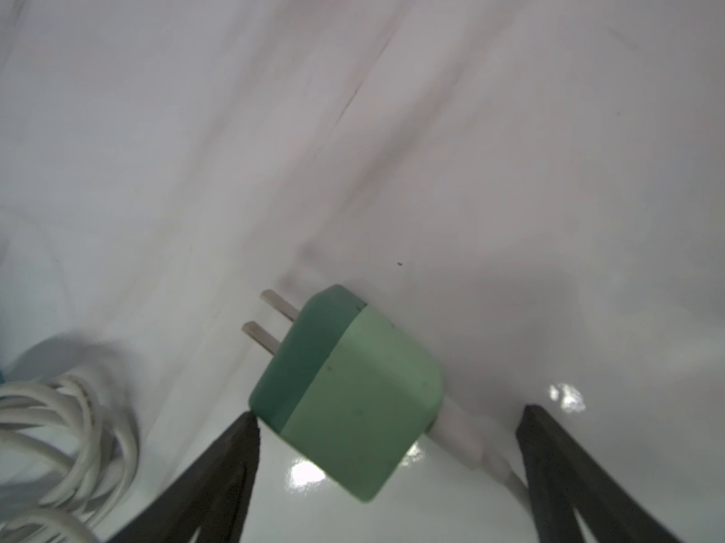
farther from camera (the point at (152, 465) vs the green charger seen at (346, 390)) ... the point at (152, 465)
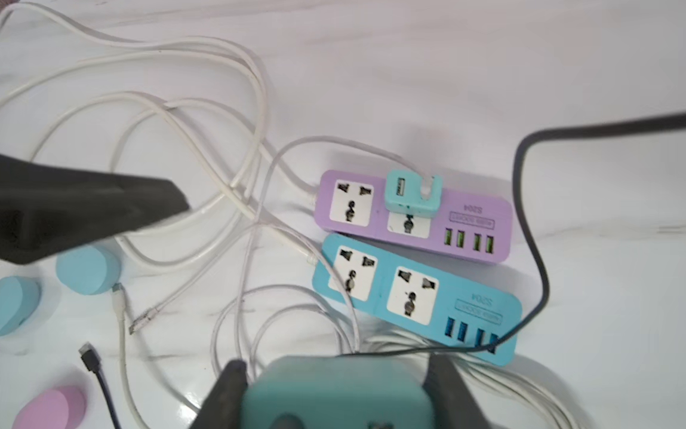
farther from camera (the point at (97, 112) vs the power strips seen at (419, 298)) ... the point at (97, 112)
